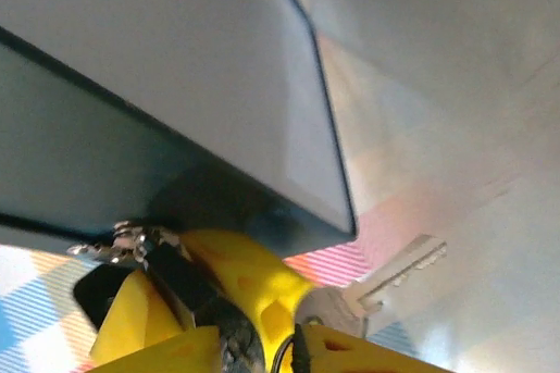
Query: I need the distance between the fingertips and the thin silvery key. Answer in a sentence.
Result: The thin silvery key is located 4.0 cm from the end effector's fingertips.
